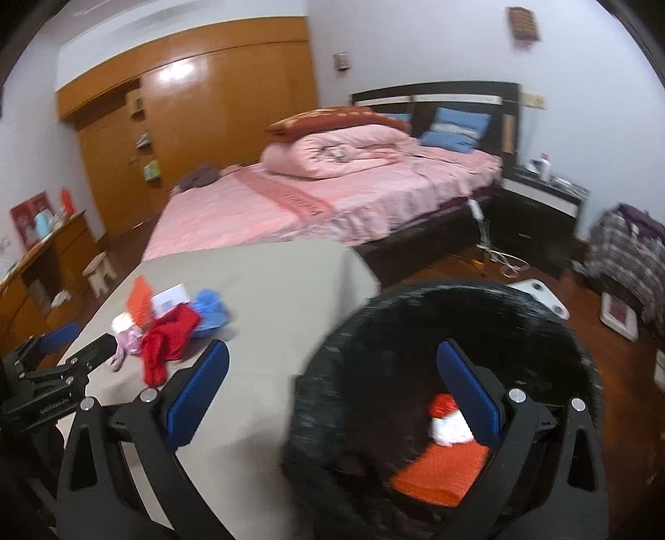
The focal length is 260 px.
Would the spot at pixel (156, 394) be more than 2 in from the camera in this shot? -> yes
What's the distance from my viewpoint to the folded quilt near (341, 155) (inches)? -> 44.7 in
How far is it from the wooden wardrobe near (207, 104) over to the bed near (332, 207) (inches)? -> 110.3 in
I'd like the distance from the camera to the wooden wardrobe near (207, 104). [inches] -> 91.8 in
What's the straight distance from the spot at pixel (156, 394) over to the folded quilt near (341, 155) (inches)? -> 48.6 in
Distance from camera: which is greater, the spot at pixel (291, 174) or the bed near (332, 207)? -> the spot at pixel (291, 174)
